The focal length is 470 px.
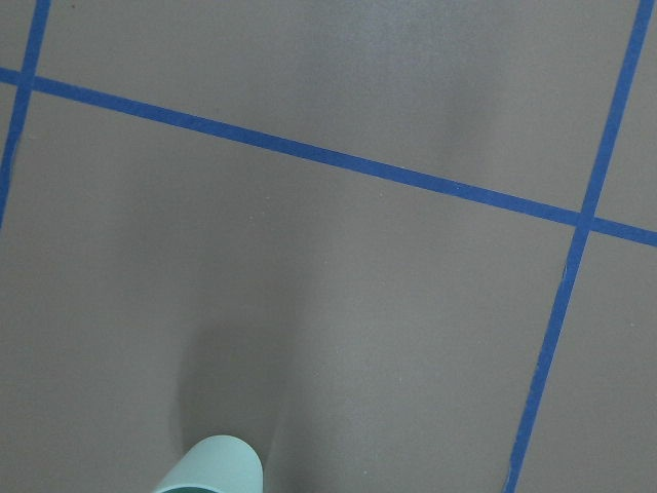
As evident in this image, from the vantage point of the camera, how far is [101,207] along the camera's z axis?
333mm

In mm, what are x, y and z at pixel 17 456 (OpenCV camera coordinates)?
(-227, 155, 344)

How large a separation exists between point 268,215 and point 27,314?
7.37 inches

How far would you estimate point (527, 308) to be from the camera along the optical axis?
336 mm

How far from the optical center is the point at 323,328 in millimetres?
337

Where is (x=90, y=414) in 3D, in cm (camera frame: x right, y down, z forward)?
(-17.2, 12.3, 34.2)

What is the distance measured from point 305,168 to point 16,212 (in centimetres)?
20.6

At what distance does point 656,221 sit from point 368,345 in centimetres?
22.1

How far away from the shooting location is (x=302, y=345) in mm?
338

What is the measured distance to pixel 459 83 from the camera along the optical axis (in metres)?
0.326

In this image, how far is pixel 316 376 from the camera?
34.0cm

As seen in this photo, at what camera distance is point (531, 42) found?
324 mm

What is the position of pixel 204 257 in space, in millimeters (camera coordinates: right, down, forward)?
(-87, 9, 335)

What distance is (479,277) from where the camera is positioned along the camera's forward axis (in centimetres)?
33.5

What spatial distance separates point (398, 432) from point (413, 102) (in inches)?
9.25

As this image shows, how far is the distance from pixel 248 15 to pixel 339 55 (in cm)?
6.8

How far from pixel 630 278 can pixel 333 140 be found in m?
0.232

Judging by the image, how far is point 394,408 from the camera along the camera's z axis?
0.341m
